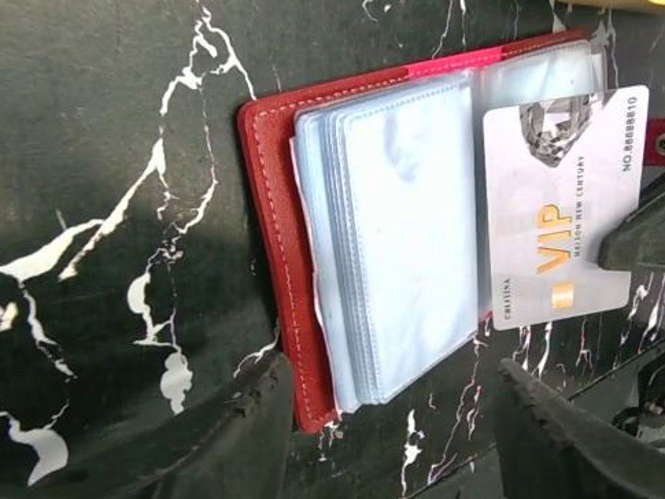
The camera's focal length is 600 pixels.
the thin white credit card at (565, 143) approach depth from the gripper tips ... 77mm.
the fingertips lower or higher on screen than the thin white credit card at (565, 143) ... Lower.
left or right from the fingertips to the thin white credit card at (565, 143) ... Right.
